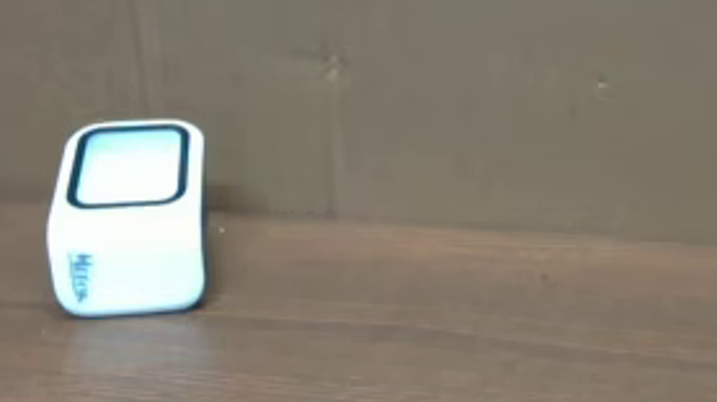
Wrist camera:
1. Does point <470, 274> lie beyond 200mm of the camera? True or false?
true
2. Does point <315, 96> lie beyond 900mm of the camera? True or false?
false
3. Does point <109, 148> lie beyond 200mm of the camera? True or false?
true
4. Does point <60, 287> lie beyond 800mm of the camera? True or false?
false
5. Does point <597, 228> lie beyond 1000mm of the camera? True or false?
false
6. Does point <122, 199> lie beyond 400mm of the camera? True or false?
true
